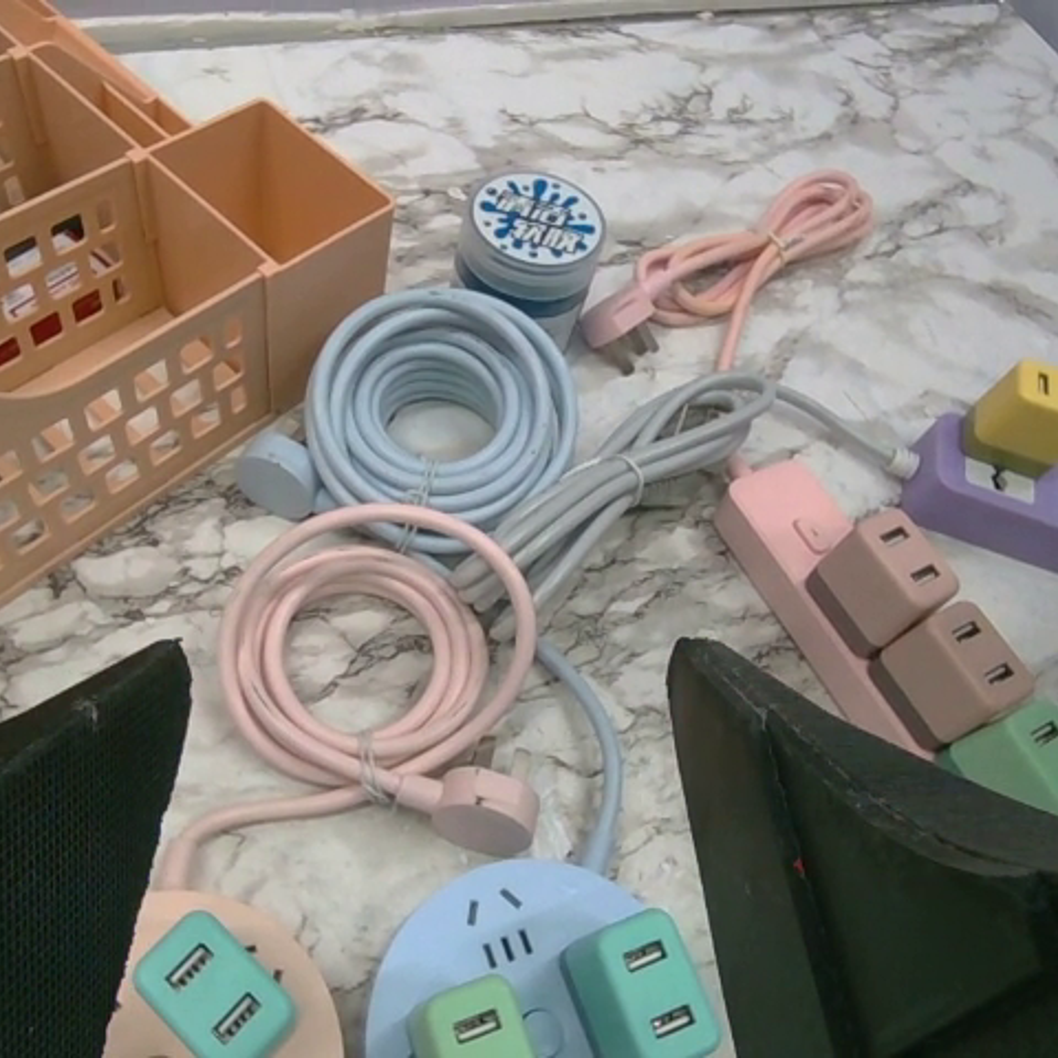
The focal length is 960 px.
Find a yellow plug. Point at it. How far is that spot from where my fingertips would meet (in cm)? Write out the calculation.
Where the fingertips would meet: at (429, 660), depth ≈ 14.9 cm
Yellow plug: at (1034, 417), depth ≈ 41.4 cm
Forward = object depth − fingertip depth = 41.4 − 14.9 = 26.5 cm
Right of the fingertips ≈ 25.1 cm
Down from the fingertips ≈ -7.2 cm
Distance = √(forward² + right² + down²) = √(26.5² + 25.1² + (-7.2)²) = 37.2 cm
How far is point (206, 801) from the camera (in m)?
0.34
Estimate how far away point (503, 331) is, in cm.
39.9
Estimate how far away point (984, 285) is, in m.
0.56
